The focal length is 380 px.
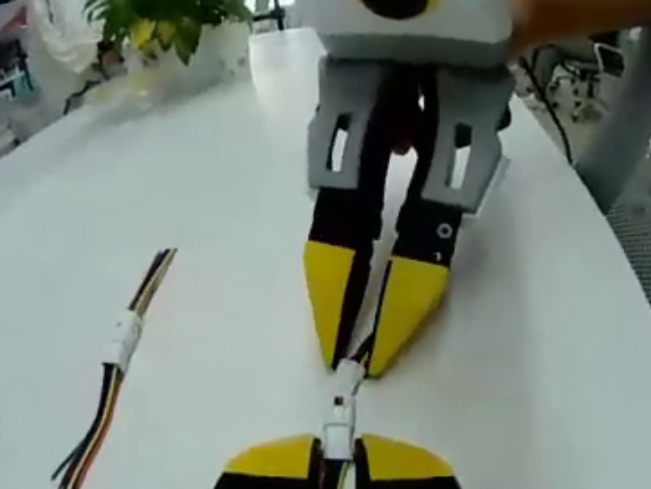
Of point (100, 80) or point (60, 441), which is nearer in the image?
point (60, 441)

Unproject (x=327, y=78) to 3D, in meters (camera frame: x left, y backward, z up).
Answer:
(0.000, -0.155, 0.072)

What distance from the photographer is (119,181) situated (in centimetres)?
35.7

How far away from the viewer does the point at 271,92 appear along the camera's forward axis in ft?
1.756

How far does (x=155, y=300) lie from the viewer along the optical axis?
0.197 m

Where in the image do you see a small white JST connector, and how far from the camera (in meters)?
[341,417], 0.127 meters

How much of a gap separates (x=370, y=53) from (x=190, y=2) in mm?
602

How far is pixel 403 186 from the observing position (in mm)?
261

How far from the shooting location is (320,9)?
0.123m

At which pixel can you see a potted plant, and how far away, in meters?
(188,2), 0.550 meters

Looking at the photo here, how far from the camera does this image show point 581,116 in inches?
102.34

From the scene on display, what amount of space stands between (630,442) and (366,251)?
0.438 ft

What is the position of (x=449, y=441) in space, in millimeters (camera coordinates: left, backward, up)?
(-43, -116, -69)

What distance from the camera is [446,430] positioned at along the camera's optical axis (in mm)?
120

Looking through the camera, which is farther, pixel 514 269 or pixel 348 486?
pixel 514 269

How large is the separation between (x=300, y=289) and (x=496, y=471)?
0.408 ft

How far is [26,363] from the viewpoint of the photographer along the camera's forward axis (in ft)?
0.548

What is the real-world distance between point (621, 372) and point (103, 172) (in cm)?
49.7

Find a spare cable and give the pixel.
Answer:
[112, 372]
